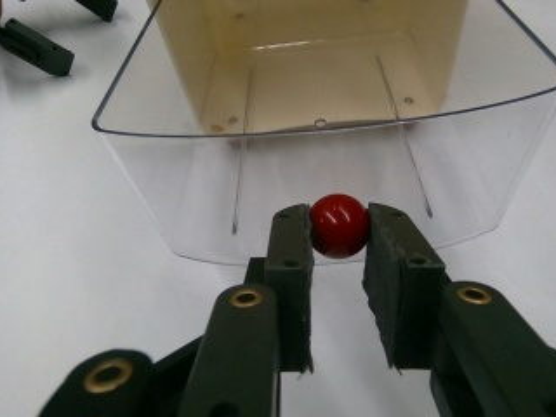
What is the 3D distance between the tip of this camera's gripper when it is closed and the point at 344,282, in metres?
0.052

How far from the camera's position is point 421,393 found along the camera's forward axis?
127 mm

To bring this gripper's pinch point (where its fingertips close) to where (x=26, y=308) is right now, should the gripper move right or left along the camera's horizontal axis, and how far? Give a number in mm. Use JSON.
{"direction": "left", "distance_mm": 125}

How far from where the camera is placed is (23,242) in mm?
194

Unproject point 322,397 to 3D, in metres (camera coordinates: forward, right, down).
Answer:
(0.131, 0.016, 0.066)

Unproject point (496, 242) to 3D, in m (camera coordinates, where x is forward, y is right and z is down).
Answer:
(0.157, 0.095, 0.015)

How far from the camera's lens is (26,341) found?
0.161 meters

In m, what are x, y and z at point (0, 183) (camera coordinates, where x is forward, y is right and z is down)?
(0.224, -0.156, -0.014)

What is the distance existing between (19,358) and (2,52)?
0.280 meters

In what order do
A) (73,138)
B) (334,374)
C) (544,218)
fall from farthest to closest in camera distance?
(73,138)
(544,218)
(334,374)

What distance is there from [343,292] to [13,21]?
28.0 cm

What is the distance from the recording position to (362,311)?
5.80 inches

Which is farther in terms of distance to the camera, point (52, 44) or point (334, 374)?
point (52, 44)

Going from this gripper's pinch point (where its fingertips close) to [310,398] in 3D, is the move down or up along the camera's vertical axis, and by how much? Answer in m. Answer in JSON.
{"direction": "down", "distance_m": 0.060}

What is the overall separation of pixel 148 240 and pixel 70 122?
12.2 centimetres

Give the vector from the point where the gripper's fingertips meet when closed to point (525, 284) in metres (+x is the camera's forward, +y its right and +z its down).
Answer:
(0.033, 0.082, 0.024)

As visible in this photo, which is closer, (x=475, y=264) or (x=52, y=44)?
(x=475, y=264)

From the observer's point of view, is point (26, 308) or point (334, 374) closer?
point (334, 374)

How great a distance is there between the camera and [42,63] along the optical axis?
27.8 cm

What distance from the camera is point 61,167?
0.740ft

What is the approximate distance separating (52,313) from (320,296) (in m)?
0.114

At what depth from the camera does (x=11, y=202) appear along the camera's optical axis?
0.700ft

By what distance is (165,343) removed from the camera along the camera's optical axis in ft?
0.497

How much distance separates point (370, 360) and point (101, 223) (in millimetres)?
144

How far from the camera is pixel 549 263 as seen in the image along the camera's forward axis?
148 millimetres

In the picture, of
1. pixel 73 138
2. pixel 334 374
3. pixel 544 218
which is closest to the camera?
pixel 334 374

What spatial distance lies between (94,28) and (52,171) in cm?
17.4
